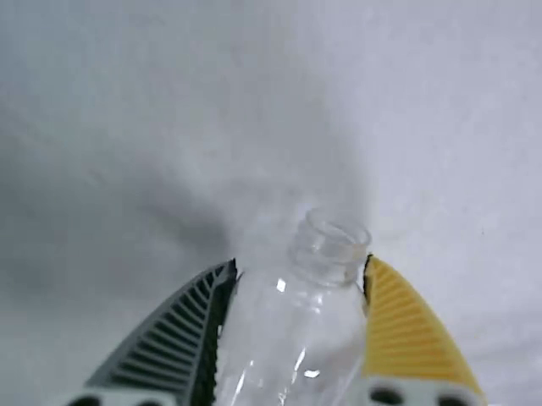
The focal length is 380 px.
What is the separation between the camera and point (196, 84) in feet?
0.403

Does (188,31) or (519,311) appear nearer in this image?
(188,31)

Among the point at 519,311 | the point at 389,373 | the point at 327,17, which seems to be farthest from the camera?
the point at 519,311

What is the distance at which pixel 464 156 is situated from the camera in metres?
0.133

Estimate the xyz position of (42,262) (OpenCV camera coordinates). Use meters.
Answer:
(-0.087, 0.022, 0.146)

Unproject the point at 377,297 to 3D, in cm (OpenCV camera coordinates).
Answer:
(3.0, 2.7, 10.9)

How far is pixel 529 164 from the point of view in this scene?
13.4 centimetres

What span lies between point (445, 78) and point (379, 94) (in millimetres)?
21

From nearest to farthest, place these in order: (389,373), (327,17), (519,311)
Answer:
1. (389,373)
2. (327,17)
3. (519,311)

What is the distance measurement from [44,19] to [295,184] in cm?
9.3

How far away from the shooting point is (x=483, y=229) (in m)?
0.143

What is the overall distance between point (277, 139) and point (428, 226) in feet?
0.215

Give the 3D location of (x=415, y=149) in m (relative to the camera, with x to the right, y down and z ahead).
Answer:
(0.049, -0.019, 0.132)

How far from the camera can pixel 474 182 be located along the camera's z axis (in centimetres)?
13.7

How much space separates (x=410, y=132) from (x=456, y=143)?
17 millimetres

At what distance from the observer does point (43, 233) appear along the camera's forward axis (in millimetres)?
141

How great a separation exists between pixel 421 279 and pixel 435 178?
0.042m

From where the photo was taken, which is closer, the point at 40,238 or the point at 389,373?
the point at 389,373

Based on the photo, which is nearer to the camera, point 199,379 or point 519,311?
point 199,379

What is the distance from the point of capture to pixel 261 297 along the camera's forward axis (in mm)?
133

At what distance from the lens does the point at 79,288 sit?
0.150 m

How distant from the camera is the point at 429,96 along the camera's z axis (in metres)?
0.126

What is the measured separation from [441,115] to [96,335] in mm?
157
